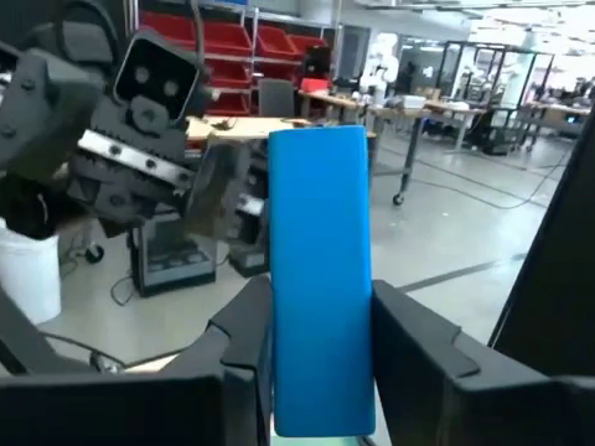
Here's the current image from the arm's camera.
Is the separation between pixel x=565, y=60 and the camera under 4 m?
Nope.
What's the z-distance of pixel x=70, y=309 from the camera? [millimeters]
2028
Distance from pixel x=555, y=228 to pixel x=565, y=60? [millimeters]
5729
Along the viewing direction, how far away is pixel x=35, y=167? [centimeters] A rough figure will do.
18
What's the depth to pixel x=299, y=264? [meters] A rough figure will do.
0.09
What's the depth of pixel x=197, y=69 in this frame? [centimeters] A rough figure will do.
25
